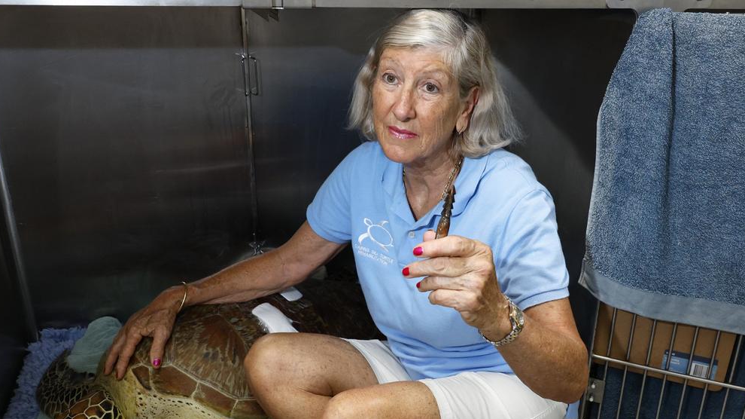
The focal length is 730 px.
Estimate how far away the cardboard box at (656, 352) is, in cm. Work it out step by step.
Endpoints: (594, 333), (731, 364)
Real size ~ 24.3 cm
Size in the image = sqrt((731 - 594)**2 + (364 - 333)**2) = 140 px
Depth = focal length * real size / size in the image = 730 * 24.3 / 140 = 126.7 cm
